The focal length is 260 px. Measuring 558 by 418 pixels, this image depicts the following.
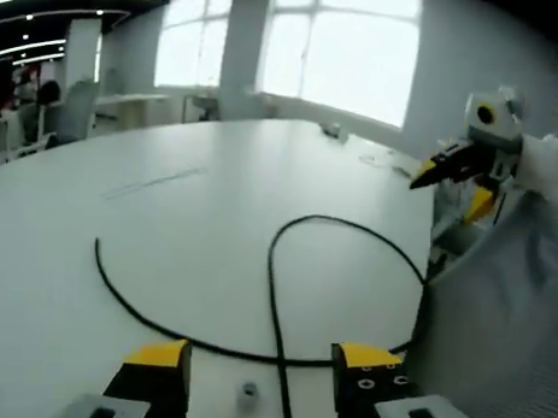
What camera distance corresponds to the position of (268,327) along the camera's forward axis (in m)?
0.262

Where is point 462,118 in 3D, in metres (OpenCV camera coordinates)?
(1.647, -0.841, 1.753)

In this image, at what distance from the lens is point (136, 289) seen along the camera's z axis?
10.39 inches

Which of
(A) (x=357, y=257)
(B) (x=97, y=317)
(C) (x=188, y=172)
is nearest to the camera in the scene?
(B) (x=97, y=317)

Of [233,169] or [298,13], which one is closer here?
[233,169]

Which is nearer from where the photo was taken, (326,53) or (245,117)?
(245,117)

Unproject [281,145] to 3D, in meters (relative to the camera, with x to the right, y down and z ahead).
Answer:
(0.012, -0.271, 1.060)

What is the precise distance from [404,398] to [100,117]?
19.866 ft

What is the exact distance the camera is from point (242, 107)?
1617 millimetres

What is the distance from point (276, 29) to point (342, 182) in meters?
2.631

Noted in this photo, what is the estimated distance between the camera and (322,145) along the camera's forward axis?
122.8cm

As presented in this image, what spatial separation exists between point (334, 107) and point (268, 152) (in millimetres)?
1842

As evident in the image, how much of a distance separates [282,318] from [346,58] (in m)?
2.615

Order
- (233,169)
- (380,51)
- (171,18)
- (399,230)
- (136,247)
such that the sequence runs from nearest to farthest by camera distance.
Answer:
(136,247)
(399,230)
(233,169)
(380,51)
(171,18)

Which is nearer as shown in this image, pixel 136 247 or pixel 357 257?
pixel 136 247

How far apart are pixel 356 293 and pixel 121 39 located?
6.320 metres

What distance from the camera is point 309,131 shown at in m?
1.556

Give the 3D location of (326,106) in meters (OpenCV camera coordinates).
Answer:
(0.496, -1.066, 2.478)

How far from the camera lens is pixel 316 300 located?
0.313 metres

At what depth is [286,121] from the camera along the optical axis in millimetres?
1834

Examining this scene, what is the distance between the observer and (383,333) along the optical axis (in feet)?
0.906

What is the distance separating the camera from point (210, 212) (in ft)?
1.510

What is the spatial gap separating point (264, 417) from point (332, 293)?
0.193 m
